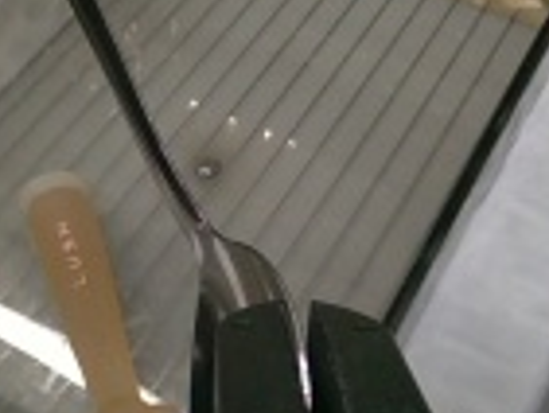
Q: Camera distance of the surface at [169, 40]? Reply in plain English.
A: From the lens, the surface at [169, 40] is about 291 mm away.
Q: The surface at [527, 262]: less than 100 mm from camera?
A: No.
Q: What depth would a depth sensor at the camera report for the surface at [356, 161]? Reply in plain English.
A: The surface at [356, 161] appears at a camera distance of 265 mm.
